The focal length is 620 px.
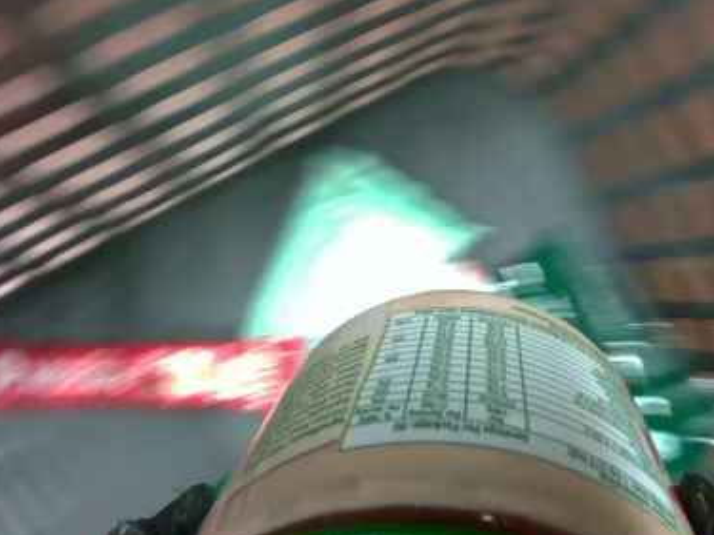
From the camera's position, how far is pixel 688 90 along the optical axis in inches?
9.05

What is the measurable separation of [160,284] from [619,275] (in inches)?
9.27

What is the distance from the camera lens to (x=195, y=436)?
309 mm

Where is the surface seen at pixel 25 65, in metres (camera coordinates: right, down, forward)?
(-0.070, -0.043, 0.147)

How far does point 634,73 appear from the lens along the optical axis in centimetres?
25.1

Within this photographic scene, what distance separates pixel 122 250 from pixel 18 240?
2.44 inches

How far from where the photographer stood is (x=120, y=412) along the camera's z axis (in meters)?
0.30

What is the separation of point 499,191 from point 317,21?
0.502 feet

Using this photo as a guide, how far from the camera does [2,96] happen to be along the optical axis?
0.15 metres

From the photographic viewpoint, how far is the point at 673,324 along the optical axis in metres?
0.31

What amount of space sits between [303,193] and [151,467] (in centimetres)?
15.0

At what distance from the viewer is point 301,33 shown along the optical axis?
0.20 m

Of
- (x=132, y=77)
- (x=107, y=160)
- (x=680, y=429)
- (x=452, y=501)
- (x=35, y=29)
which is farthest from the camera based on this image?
(x=680, y=429)

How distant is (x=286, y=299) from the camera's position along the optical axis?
294 mm

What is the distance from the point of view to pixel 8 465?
11.86 inches

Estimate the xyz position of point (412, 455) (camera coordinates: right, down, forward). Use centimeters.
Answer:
(0.6, 2.1, 6.8)

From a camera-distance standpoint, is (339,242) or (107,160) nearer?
(107,160)

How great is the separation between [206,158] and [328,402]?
0.649 ft

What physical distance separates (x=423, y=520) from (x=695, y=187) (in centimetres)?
24.5

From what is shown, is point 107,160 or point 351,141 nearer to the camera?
point 107,160

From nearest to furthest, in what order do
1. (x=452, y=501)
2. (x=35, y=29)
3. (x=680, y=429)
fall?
(x=452, y=501) → (x=35, y=29) → (x=680, y=429)

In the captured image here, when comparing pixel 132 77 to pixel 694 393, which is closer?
pixel 132 77

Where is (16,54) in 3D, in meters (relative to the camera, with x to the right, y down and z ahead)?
(-0.070, -0.044, 0.141)
